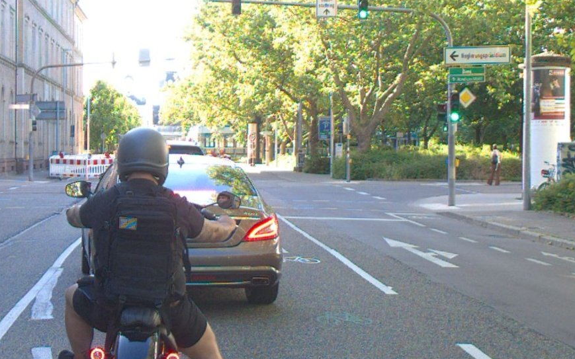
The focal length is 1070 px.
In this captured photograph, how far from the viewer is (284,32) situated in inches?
2364

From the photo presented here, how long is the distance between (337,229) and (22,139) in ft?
136

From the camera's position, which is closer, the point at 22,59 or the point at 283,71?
the point at 22,59

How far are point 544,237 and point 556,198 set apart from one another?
5774 millimetres

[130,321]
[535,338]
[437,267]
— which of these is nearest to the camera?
[130,321]

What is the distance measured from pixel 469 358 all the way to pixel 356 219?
52.8ft

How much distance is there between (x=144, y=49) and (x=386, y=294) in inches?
1622

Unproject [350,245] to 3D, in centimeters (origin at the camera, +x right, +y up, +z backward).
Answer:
(99, -101, -1732)

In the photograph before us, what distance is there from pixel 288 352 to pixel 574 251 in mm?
10786

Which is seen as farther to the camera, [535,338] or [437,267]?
[437,267]

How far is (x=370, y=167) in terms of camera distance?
55279 mm

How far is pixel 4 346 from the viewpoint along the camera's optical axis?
828 cm

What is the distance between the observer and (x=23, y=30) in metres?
59.3

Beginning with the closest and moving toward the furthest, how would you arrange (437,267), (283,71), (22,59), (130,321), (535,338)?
(130,321) → (535,338) → (437,267) → (22,59) → (283,71)

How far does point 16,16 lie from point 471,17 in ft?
82.8

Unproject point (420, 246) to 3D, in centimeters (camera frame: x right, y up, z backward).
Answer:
(213, -104, -1754)

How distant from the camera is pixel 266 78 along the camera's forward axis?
78.7 meters

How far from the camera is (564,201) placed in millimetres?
25507

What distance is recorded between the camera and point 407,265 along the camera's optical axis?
1484cm

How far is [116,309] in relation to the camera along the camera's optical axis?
4.99 metres

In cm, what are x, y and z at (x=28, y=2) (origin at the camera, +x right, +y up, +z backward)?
(-1522, 993, -6166)

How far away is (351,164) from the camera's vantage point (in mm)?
56198

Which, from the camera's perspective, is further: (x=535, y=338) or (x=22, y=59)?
(x=22, y=59)
